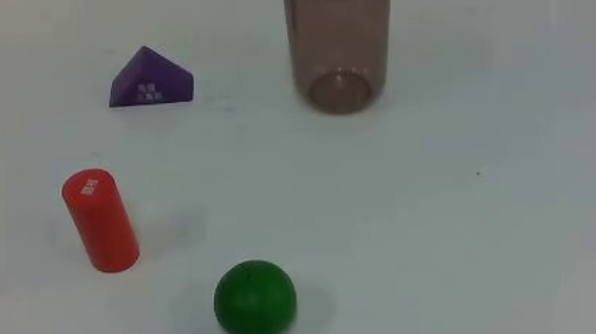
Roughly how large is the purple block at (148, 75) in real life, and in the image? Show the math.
Physical size ≈ 5.2 cm
Endpoints: (114, 78), (189, 72)
Apparent size = √((189 - 114)² + (78 - 72)²) = 75 px
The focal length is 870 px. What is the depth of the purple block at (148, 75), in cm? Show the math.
Distance = focal length × physical size / apparent size = 870 × 5.2 / 75 = 60.3 cm
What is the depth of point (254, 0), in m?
0.69
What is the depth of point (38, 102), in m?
0.62
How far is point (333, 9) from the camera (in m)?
0.52
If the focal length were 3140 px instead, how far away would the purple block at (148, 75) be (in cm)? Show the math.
Distance = focal length × physical size / apparent size = 3140 × 5.2 / 75 = 217.7 cm
